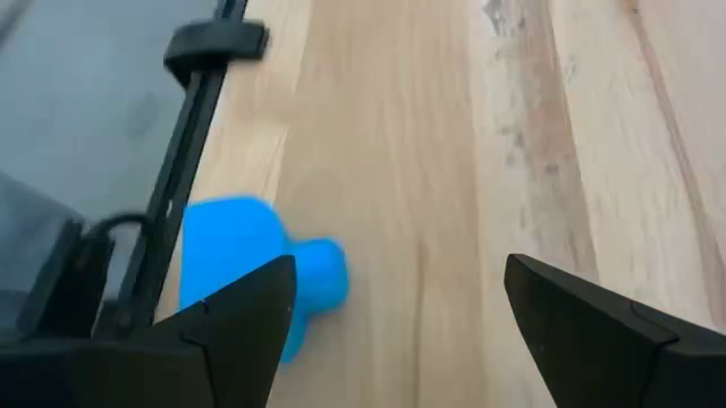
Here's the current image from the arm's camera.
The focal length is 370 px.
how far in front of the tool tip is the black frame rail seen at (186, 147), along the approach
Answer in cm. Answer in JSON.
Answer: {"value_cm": 9.6}
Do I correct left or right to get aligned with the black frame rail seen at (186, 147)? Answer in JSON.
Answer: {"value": "left"}
